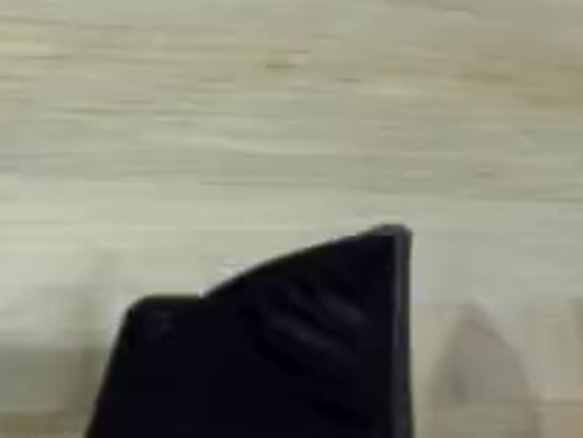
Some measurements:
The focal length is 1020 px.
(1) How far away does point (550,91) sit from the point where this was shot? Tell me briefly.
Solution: About 48.4cm.
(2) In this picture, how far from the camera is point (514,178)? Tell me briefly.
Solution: It's 47.0cm away.
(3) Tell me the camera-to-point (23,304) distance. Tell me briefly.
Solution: About 40.9cm from the camera.
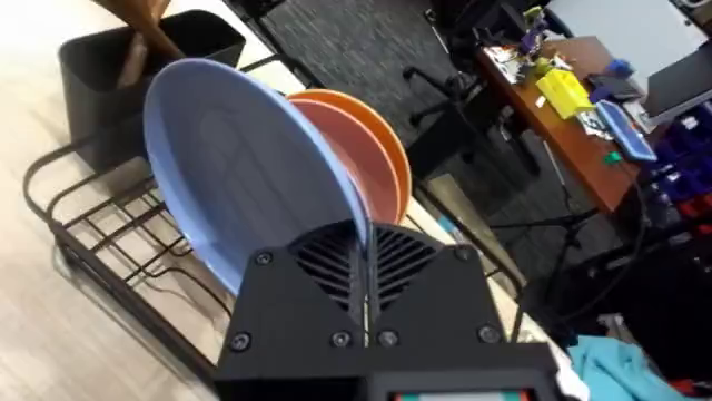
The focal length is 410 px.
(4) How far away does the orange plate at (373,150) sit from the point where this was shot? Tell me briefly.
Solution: About 35.4cm.
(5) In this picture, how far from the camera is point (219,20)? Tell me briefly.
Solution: It's 39.0cm away.
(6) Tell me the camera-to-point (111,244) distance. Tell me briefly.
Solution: About 35.4cm from the camera.
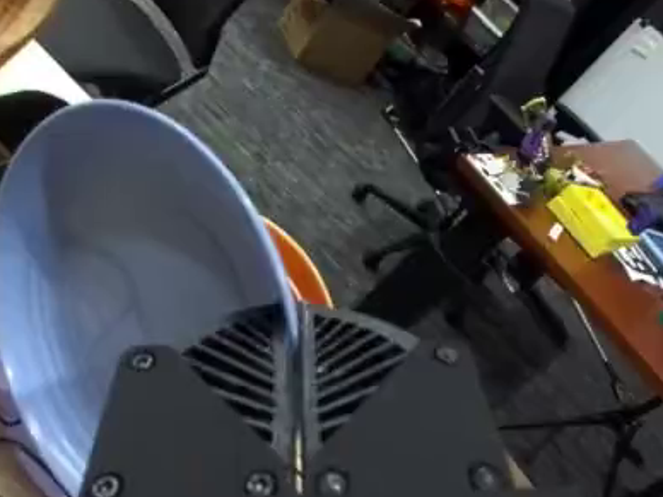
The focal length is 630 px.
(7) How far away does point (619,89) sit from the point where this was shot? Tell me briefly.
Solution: About 301.4cm.
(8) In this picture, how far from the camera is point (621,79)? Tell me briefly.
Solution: It's 300.7cm away.
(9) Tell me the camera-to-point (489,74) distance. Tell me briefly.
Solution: About 208.5cm from the camera.
